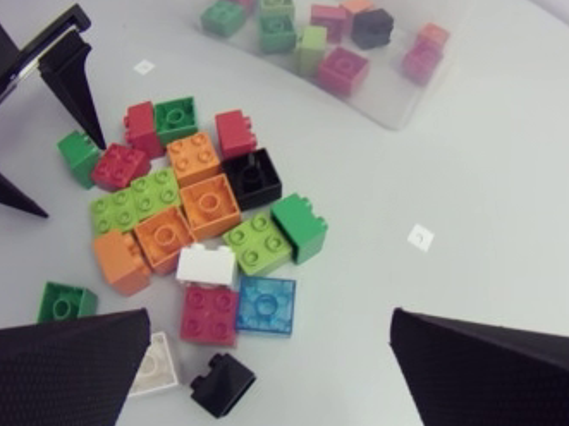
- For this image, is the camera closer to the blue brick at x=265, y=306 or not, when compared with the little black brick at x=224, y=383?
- no
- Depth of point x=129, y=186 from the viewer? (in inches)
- It's roughly 10.1 in from the lens.
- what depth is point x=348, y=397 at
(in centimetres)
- It's 21.2 cm away.
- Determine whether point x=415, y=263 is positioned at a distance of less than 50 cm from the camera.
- yes
